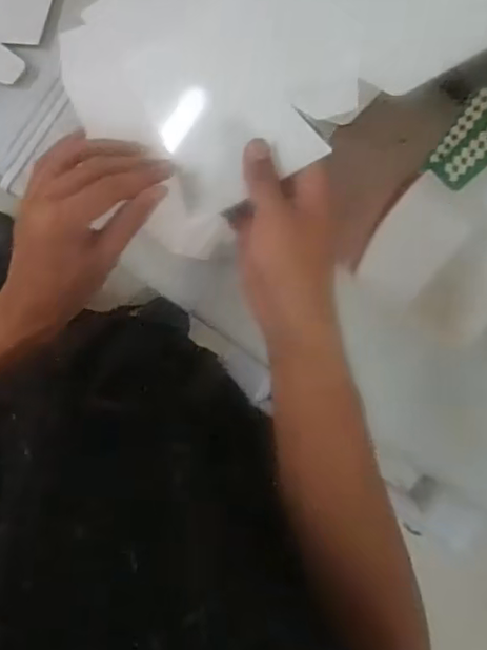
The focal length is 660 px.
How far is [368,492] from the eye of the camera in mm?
429

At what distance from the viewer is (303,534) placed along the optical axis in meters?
0.40

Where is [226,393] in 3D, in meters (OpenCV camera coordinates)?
(-0.015, 0.051, 0.532)

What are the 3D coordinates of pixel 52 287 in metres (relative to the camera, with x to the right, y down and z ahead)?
(-0.124, -0.024, 0.416)

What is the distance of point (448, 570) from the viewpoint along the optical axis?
2.274 ft

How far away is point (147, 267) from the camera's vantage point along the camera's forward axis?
2.027 feet

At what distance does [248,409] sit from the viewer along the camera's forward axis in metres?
0.52

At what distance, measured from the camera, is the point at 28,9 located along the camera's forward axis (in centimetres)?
56.2

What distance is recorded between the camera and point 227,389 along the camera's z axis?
54.0 cm

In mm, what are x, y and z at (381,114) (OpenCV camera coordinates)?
(126, -195, 607)

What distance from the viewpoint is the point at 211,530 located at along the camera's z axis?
375 millimetres

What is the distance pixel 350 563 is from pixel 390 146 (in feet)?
1.22

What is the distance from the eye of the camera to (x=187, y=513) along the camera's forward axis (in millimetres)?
373
